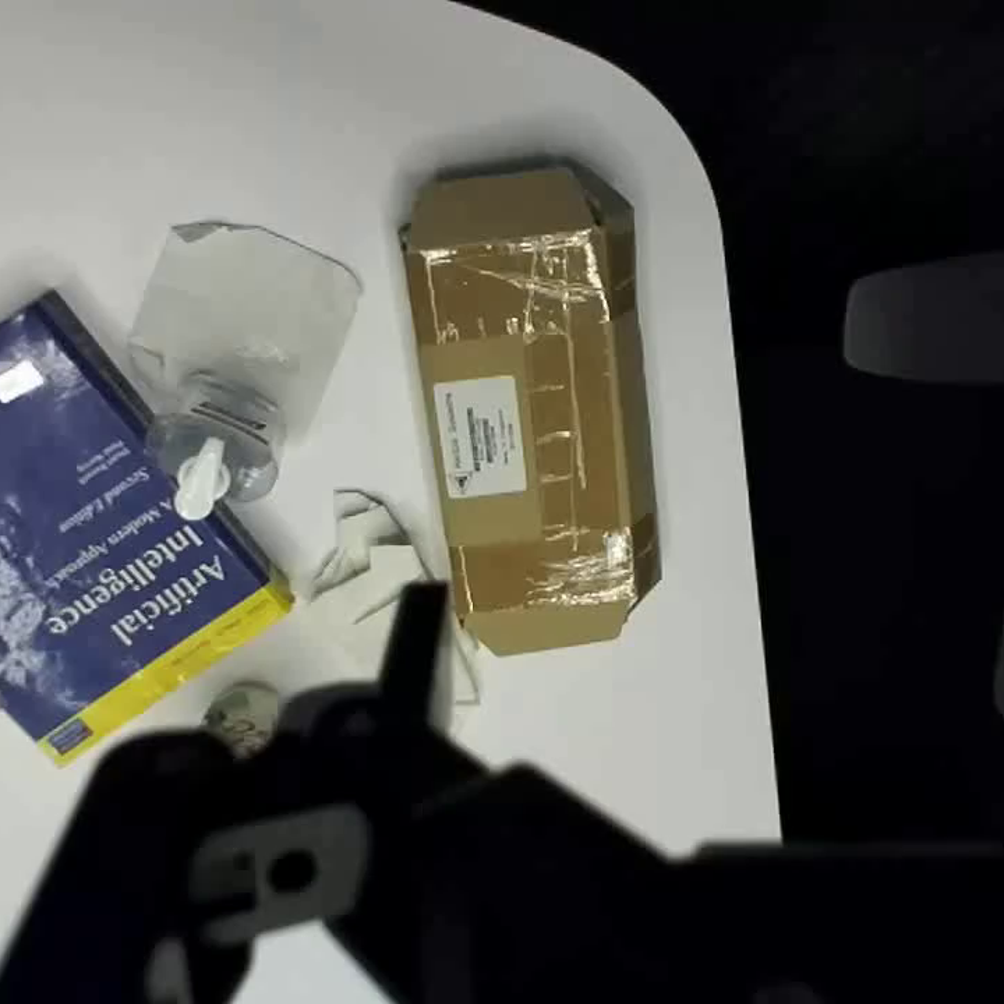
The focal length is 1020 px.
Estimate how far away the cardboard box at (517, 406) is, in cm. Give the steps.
True size ≈ 14.7 cm
Opposite edges: (429, 420), (645, 387)
Size in pixels = √((645 − 429)² + (420 − 387)²) = 219 px
Distance from the camera = focal length × true size / size in pixels = 1020 × 14.7 / 219 = 68.5 cm
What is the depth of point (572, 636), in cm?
70.0
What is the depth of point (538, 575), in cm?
68.0
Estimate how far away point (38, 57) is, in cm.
59.1
